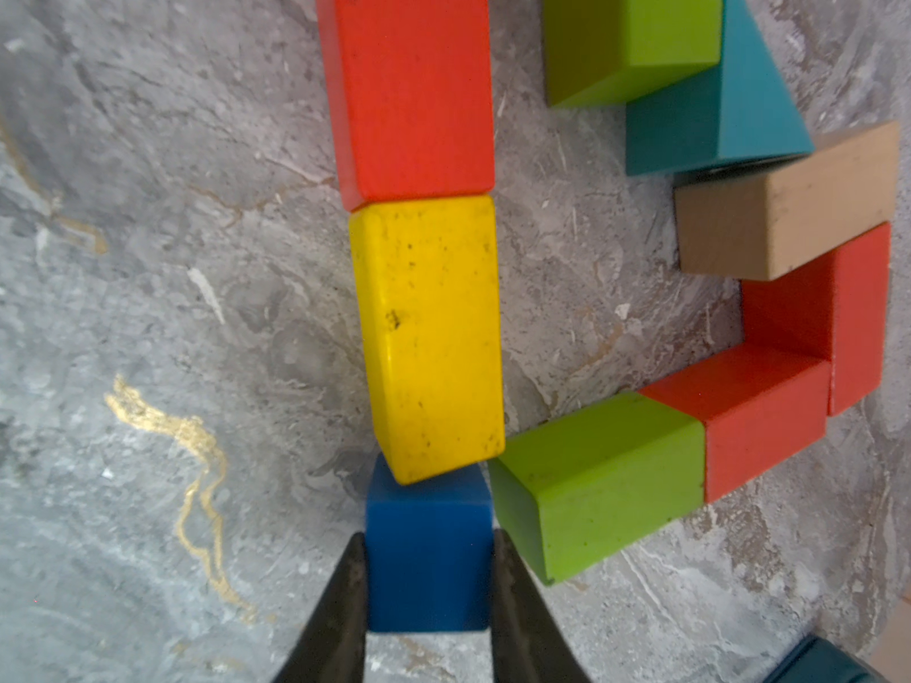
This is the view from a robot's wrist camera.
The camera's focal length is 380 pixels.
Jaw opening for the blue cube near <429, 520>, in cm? 2.9
